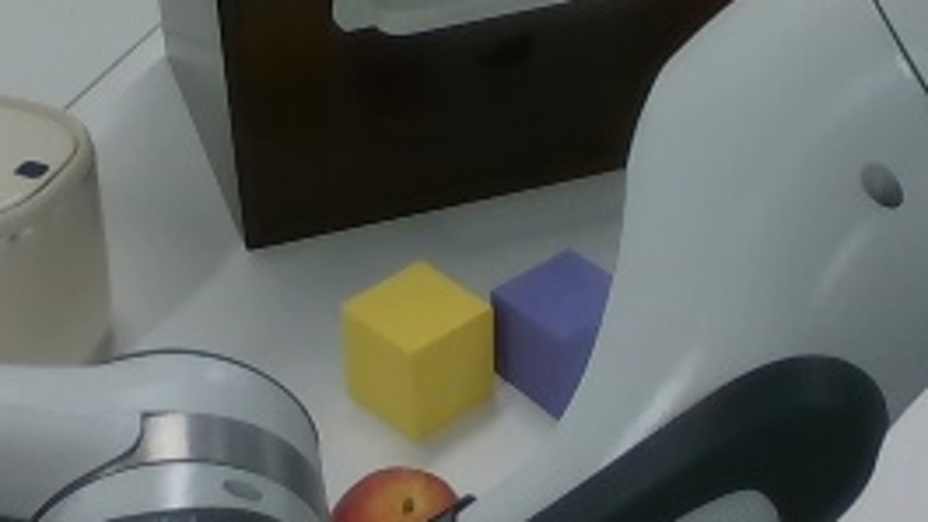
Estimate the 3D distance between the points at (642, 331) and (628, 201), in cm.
4.4
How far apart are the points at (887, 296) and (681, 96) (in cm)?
7.5
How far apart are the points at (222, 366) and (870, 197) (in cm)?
21.0
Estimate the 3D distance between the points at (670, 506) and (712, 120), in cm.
9.9
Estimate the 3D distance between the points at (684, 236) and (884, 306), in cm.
5.1
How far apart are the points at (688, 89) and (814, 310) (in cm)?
7.1
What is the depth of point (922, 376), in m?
0.545
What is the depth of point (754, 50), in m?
0.550
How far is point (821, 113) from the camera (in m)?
0.530
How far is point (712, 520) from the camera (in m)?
0.523
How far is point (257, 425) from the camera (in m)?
0.628
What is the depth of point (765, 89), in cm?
54.1
